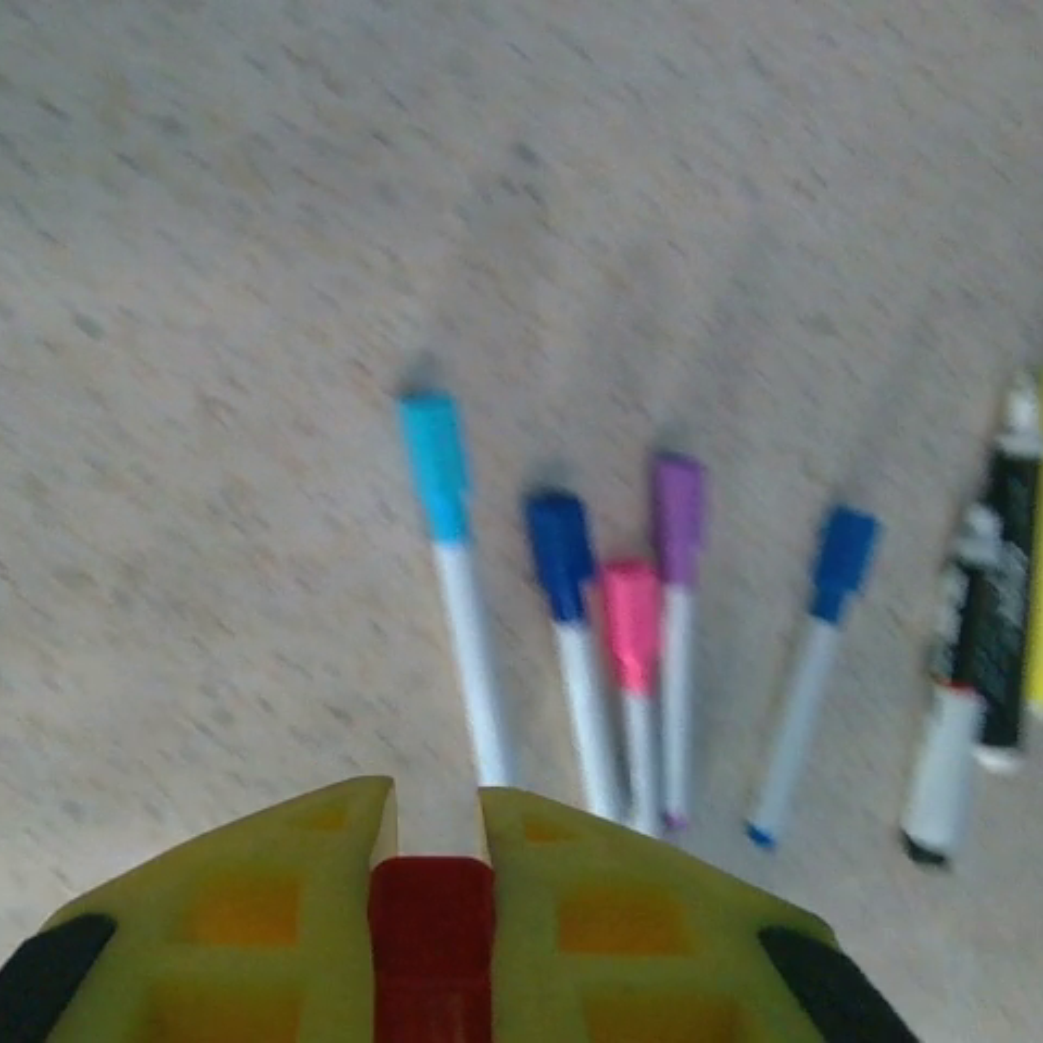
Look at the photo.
1. Which direction, right or left in the image, do you nudge the pink cap at (631, 587) to move it farther from the light blue cap at (429, 413)?
right
2. Reading across the image the way English is read, which one comes later, the pink cap at (631, 587) or the light blue cap at (429, 413)?
the pink cap
